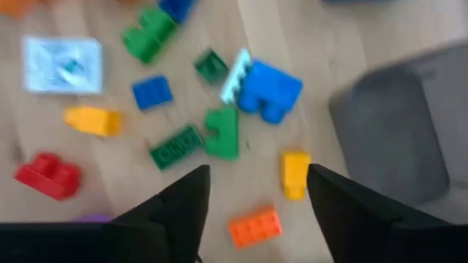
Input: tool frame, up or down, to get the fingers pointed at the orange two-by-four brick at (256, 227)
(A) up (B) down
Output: B
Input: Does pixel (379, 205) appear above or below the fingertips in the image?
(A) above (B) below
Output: B
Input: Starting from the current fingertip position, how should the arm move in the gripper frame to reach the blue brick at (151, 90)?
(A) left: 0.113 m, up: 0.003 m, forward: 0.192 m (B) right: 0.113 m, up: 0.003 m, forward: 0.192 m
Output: A
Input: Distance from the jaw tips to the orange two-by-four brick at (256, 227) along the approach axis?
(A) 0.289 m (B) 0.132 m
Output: B
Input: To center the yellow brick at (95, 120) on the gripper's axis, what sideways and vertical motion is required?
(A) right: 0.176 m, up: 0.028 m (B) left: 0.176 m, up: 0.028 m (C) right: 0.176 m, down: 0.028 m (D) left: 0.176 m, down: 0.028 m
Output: D
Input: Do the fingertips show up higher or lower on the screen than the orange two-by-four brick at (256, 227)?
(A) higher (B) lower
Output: A
